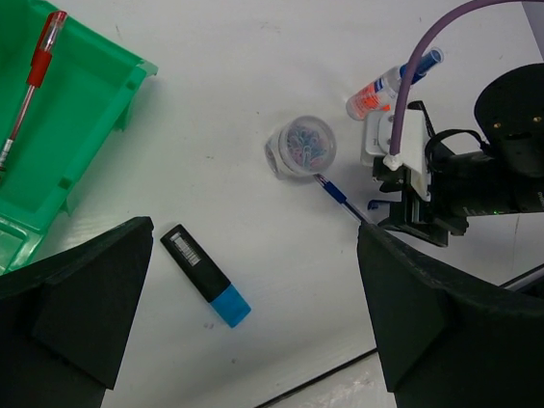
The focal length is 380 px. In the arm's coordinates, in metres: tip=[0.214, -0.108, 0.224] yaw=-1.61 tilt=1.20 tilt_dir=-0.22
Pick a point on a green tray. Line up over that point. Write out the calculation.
Green tray: at (85, 95)
Going straight down, the gripper lands at: (162, 264)
Error right in the image ≈ -0.082 m
Error up in the image ≈ 0.146 m
Image right, in the arm's axes = (cos(yaw), sin(yaw)) = (cos(-1.61), sin(-1.61)) = (-0.039, -0.999)
Image up, in the arm's axes = (-sin(yaw), cos(yaw)) = (0.999, -0.039)
Move = error right * image right + error up * image up = -0.082 * (-0.039, -0.999) + 0.146 * (0.999, -0.039) = (0.149, 0.076) m
New position = tip + move = (0.214, -0.108) + (0.149, 0.076) = (0.363, -0.032) m
Length of the move = sqrt(0.149^2 + 0.076^2) = 0.167 m
Lined up before moving (within 0.02 m)? 0.167 >= 0.02, so no
